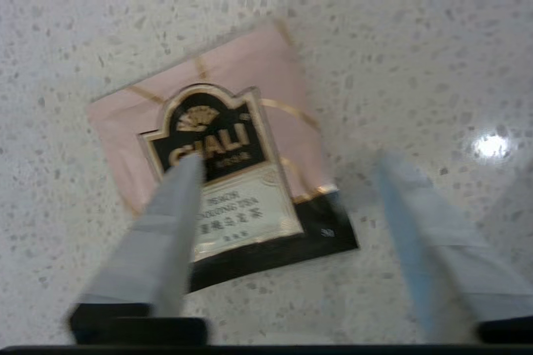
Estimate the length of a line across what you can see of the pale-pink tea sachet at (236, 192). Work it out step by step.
Physical span ≈ 8.7 cm
Endpoints: (182, 61), (268, 268)
Span in the image = sqrt((268 - 182)^2 + (268 - 61)^2) = 224 px
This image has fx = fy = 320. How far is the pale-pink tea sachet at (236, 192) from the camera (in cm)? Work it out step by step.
Depth = focal length * physical span / span in the image = 320 * 8.7 / 224 = 12.4 cm
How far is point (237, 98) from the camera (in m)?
0.119
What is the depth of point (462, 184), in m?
0.121
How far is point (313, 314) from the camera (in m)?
0.134
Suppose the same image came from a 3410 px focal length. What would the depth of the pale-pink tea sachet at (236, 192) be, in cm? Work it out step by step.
Depth = focal length * physical span / span in the image = 3410 * 8.7 / 224 = 132.4 cm
